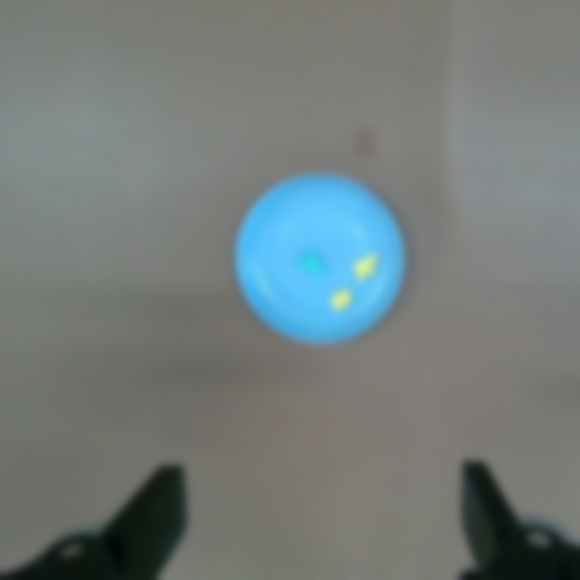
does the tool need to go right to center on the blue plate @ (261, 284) no
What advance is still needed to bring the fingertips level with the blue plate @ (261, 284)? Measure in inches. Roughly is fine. 16 inches
